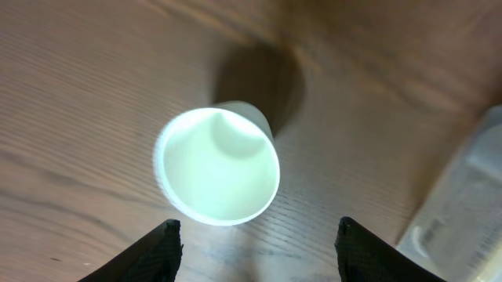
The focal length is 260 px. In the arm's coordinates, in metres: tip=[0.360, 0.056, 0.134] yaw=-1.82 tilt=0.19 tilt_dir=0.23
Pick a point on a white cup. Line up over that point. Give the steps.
White cup: at (216, 171)
Where the gripper would land: (266, 133)
Offset right in the image ≈ -0.037 m
Offset up in the image ≈ -0.024 m
Image right, in the arm's axes = (cos(yaw), sin(yaw)) = (cos(-1.82), sin(-1.82)) = (-0.247, -0.969)
Image up, in the arm's axes = (-sin(yaw), cos(yaw)) = (0.969, -0.247)
Move = offset right · image right + offset up · image up = -0.037 · (-0.247, -0.969) + (-0.024) · (0.969, -0.247) = (-0.014, 0.042) m
Goal = tip + move = (0.360, 0.056) + (-0.014, 0.042) = (0.346, 0.098) m
Distance to move = √((-0.014)² + 0.042²) = 0.044 m
Lined up already (within 0.02 m)? 0.044 ≥ 0.02, so no
